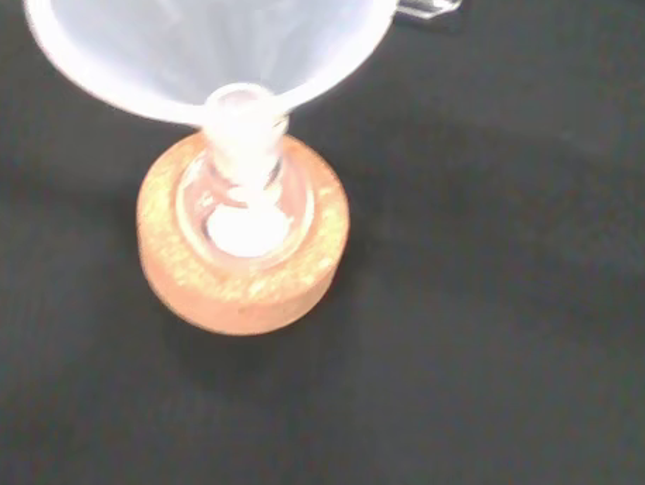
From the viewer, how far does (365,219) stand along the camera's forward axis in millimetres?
366

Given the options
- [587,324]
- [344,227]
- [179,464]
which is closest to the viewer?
[179,464]

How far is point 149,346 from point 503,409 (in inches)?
5.45

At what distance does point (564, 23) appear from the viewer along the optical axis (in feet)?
1.438

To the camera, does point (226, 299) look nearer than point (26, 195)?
Yes

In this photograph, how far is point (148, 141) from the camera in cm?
36.8

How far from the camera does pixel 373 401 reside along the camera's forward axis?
0.328 meters

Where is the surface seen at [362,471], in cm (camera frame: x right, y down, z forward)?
(1.5, 8.4, 31.4)

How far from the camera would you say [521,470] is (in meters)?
0.324

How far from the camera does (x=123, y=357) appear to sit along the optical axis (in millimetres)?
321

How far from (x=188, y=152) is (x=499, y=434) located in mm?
162

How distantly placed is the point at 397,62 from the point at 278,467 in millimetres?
201

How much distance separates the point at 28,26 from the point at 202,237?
0.478 feet

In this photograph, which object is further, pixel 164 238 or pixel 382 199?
pixel 382 199

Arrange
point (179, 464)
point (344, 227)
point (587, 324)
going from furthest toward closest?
point (587, 324) → point (344, 227) → point (179, 464)

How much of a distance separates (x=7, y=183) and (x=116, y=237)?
49mm

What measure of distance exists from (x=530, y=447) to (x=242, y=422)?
0.110m

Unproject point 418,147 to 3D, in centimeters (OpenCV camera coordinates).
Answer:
(4.4, -4.3, 38.8)

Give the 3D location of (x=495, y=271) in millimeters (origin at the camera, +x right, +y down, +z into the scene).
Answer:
(73, 12, 363)

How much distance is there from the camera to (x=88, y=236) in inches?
13.48

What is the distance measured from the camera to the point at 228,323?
32.3 centimetres

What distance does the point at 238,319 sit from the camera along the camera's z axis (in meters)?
0.318

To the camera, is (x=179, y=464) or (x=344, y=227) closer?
(x=179, y=464)
